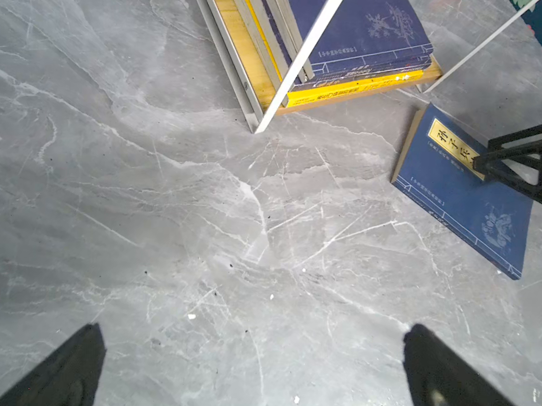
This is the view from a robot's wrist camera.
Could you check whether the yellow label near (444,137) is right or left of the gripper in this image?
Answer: Right.
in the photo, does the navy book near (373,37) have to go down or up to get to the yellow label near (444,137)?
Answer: Down.
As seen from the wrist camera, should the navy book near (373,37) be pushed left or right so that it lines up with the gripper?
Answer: Left.
